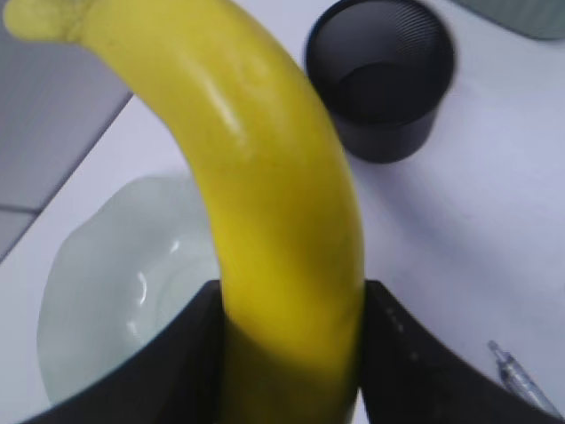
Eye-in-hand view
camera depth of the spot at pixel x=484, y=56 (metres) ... 0.319
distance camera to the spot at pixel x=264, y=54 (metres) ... 0.079
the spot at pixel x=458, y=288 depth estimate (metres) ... 0.309
